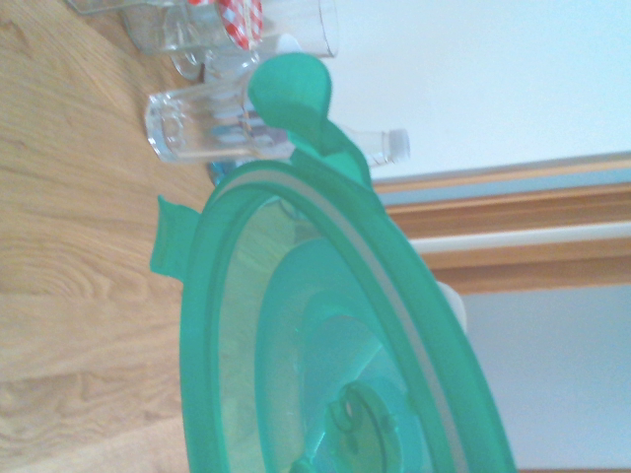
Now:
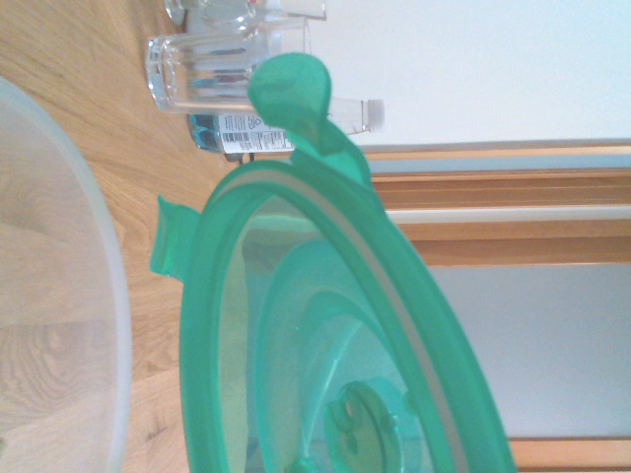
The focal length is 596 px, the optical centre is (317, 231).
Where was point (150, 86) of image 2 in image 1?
[151, 140]
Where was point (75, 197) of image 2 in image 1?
[44, 255]
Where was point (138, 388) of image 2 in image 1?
[129, 439]
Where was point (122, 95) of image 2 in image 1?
[110, 152]
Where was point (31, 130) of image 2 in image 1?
out of view
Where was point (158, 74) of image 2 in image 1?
[159, 128]
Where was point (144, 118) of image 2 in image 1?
[142, 172]
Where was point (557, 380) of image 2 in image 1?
out of view
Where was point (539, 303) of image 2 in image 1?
out of view
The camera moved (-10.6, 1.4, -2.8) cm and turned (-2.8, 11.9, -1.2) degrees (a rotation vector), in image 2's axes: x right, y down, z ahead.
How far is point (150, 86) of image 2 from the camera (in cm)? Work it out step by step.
Same point in image 1: (151, 140)
Lens distortion: small
Without the rotation = (151, 140) rotated by (2.8, -11.9, 1.2) degrees = (7, 95)
Shift in x = 7 − 150 = -143 px
Pixels from centre = 7 − 317 = -310 px
Depth = (focal length × move right − pixels from centre × move ahead) ÷ shift = (596 × (-10.6) − (-310) × (-2.8)) ÷ (-143) = (-6317.6 − 868) ÷ (-143) = -7185.6 ÷ (-143) = 50.2 cm
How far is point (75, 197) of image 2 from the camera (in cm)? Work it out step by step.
Same point in image 1: (44, 255)
Lens distortion: small
Without the rotation = (44, 255) rotated by (2.8, -11.9, 1.2) degrees = (-124, 219)
Shift in x = -124 − 75 = -199 px
Pixels from centre = -124 − 317 = -441 px
Depth = (focal length × move right − pixels from centre × move ahead) ÷ shift = (596 × (-10.6) − (-441) × (-2.8)) ÷ (-199) = (-6317.6 − 1234.8) ÷ (-199) = -7552.4 ÷ (-199) = 38.0 cm
